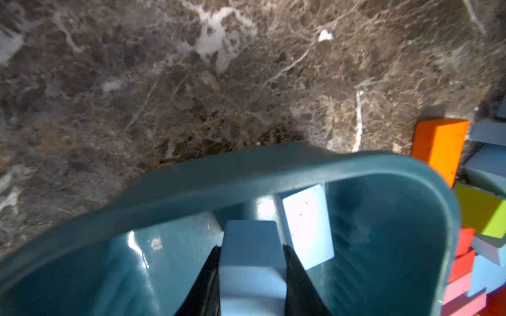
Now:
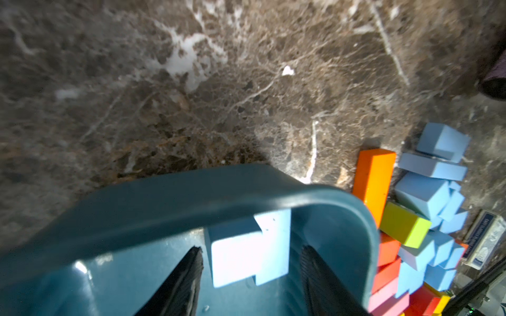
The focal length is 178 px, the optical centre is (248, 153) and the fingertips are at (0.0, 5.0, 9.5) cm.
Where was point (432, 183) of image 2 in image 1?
out of view
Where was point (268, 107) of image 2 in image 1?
[304, 80]
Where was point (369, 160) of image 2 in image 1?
[432, 132]
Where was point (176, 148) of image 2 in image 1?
[211, 132]
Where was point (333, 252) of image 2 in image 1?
[390, 238]
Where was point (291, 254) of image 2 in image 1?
[335, 240]
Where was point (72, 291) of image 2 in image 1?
[130, 268]
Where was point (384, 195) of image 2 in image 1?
[452, 174]
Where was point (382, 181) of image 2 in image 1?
[450, 156]
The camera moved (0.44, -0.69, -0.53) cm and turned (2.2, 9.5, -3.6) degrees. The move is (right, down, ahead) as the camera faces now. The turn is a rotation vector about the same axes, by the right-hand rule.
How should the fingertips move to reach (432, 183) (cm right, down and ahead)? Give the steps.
In image 1: out of view, so can't triangulate
Estimated depth: about 17.6 cm
Right of the camera: about 18.2 cm
Down from the camera: about 2.8 cm
Offset = (right, down, depth) - fingertips = (18.2, 2.8, 17.6) - (0.0, 5.0, 9.5) = (18.2, -2.2, 8.1) cm
Between the fingers? no
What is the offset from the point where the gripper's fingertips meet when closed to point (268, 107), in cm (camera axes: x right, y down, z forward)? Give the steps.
In image 1: (304, 80)
Lens distortion: small
Without the rotation = (304, 80) rotated by (-2.2, -9.5, 3.6) degrees = (276, 93)
Parallax in y = 93 - 107 = -14 px
Pixels from centre = 93 - 153 = -60 px
Depth = (focal length * move down - pixels from centre * move ahead) / parallax = (178 * (-0.69) - (-60) * (-0.53)) / (-14) = (-122.82 - 31.8) / (-14) = -154.62 / (-14) = 11.0 cm
Right of the camera: about 1.3 cm
Down from the camera: about -2.7 cm
Offset = (right, down, depth) - fingertips = (1.3, -2.7, 11.0) - (0.0, 5.0, 9.5) = (1.3, -7.7, 1.5) cm
Between the fingers? no
